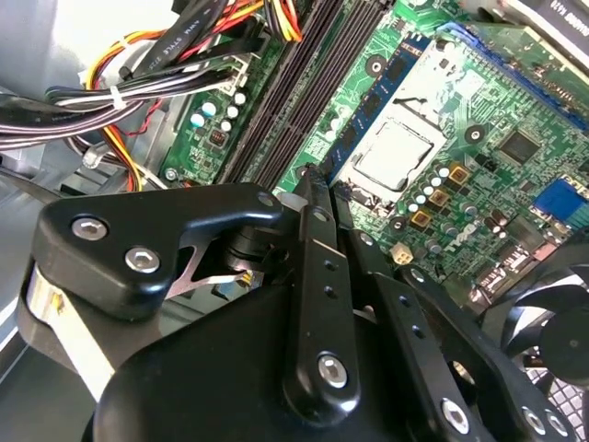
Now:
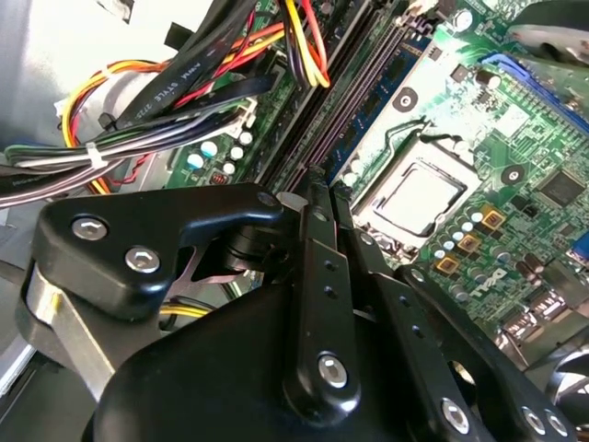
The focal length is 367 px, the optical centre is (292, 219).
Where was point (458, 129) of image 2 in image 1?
[424, 92]
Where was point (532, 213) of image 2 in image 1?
[492, 168]
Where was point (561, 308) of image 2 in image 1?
[527, 260]
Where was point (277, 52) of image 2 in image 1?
[264, 24]
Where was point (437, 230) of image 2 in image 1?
[410, 186]
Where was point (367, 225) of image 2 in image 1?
[348, 180]
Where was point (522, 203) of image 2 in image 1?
[483, 159]
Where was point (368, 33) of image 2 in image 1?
[341, 7]
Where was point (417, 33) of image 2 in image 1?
[380, 5]
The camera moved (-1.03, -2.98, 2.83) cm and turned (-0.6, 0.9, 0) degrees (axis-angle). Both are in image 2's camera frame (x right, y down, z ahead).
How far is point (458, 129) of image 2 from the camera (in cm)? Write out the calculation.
Match in image 1: (424, 92)
Lens distortion: small
Without the rotation = (424, 92) rotated by (0.6, -0.9, 0) degrees = (418, 88)
Shift in y = 88 - 129 = -41 px
Pixels from centre = 88 - 219 = -131 px
Depth = (focal length · move down - pixels from centre · move ahead) / shift = (367 · (-2.98) - (-131) · 2.83) / (-41) = (-1093.66 - (-370.73)) / (-41) = -722.93 / (-41) = 17.6 cm
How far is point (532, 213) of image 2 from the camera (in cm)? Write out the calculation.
Match in image 1: (492, 168)
Lens distortion: small
Without the rotation = (492, 168) rotated by (0.6, -0.9, 0) degrees = (485, 165)
Shift in y = 165 - 213 = -48 px
Pixels from centre = 165 - 219 = -54 px
Depth = (focal length · move down - pixels from centre · move ahead) / shift = (367 · (-2.98) - (-54) · 2.83) / (-48) = (-1093.66 - (-152.82)) / (-48) = -940.84 / (-48) = 19.6 cm
